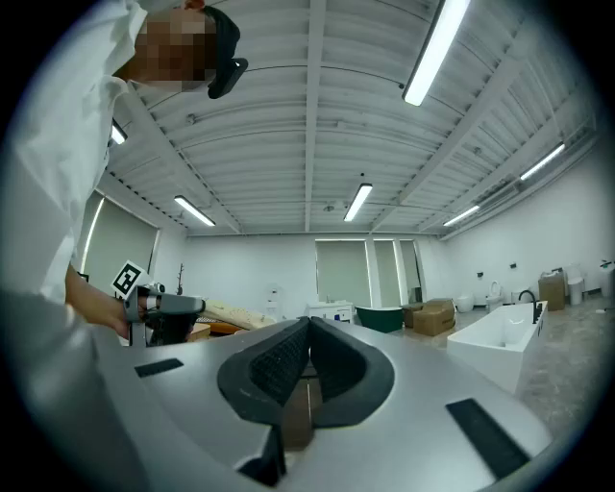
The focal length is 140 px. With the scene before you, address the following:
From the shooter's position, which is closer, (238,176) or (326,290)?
(238,176)

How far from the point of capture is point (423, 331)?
2.333 m

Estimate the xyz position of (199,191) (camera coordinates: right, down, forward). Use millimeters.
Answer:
(-1936, -976, 2097)

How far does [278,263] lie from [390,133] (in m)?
3.645

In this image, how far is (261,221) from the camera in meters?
3.695

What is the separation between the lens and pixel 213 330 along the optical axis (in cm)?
258.5

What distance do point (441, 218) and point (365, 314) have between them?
10.838 ft

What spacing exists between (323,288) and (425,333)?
2.635m

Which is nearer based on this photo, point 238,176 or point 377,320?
point 238,176

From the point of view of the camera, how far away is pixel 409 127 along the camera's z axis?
1280 mm

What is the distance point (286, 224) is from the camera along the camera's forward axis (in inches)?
154.63

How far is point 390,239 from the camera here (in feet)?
14.108

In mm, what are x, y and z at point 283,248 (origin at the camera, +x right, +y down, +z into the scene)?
(-726, 32, 4026)

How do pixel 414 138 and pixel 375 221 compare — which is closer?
pixel 414 138

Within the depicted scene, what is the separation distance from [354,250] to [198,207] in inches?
166.41

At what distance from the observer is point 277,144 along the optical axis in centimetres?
163.3

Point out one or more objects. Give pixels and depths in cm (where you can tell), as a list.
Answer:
- cardboard box (436,315): 216.7 cm
- white tub (495,331)

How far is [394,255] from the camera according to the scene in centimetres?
420.1
